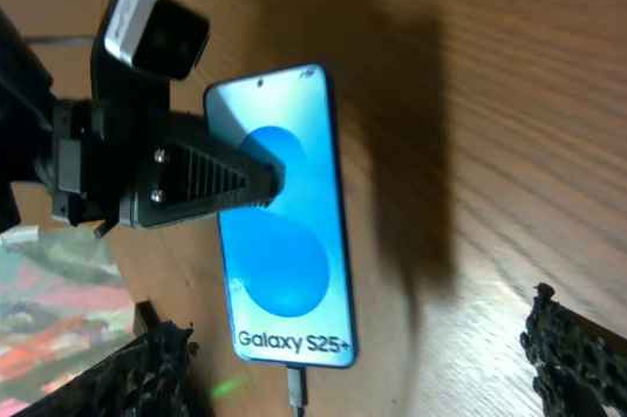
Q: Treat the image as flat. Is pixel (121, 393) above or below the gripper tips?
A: In the image, pixel (121, 393) is below the gripper tips.
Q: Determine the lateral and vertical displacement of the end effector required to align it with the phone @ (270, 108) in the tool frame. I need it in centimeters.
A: I'd say 3.6 cm to the left and 3.6 cm up.
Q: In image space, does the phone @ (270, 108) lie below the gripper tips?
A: No.
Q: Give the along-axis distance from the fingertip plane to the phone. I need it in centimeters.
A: About 11.9 cm, forward only.
